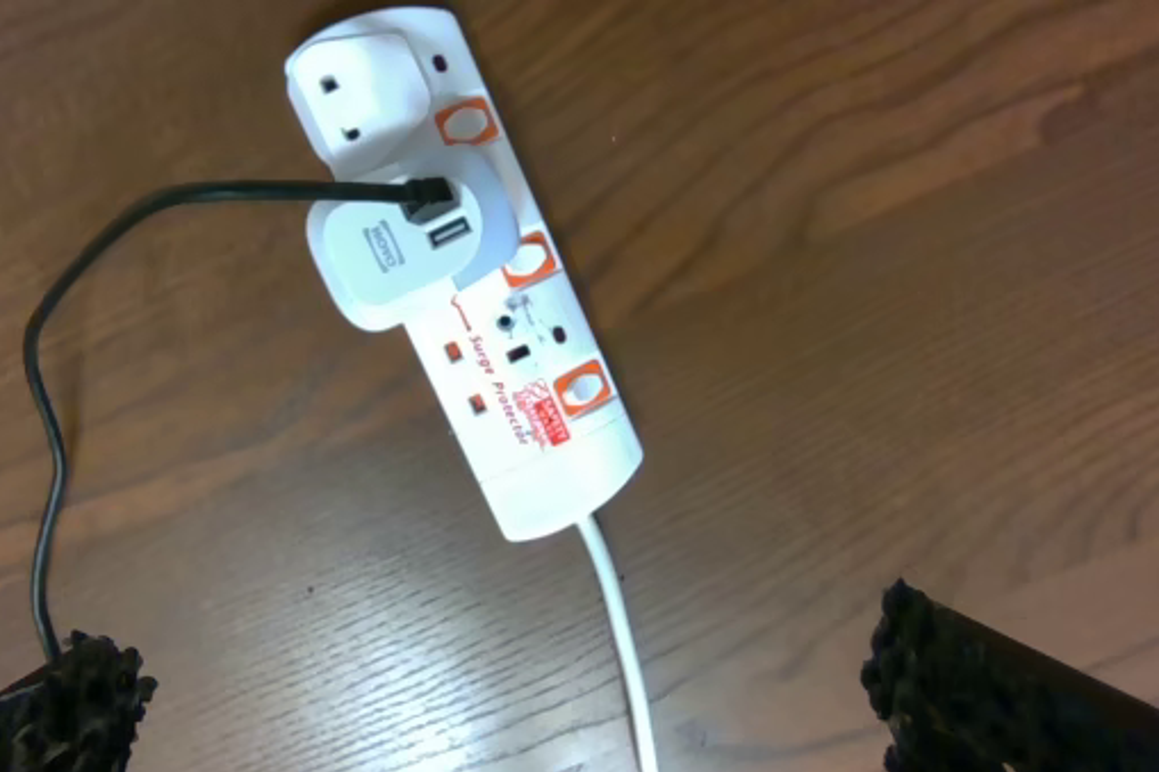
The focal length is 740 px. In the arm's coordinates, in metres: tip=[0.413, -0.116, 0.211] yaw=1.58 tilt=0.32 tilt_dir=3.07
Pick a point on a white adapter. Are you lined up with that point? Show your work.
White adapter: pixel (463, 281)
Where the gripper would land: (463, 440)
Offset right in the picture ≈ 0.000 m
Offset up in the picture ≈ 0.060 m
Picture right, in the arm's axes = (cos(yaw), sin(yaw)) = (cos(1.58), sin(1.58)) = (-0.009, 1.000)
Picture up, in the arm's axes = (-sin(yaw), cos(yaw)) = (-1.000, -0.009)
Move = offset right * picture right + offset up * picture up = 0.000 * (-0.009, 1.000) + 0.060 * (-1.000, -0.009) = (-0.060, -0.001) m
Target = tip + move = (0.413, -0.116) + (-0.060, -0.001) = (0.353, -0.117) m
Length of the move = sqrt((-0.060)^2 + (-0.001)^2) = 0.060 m
Lined up (within 0.02 m)? 0.060 >= 0.02, so no
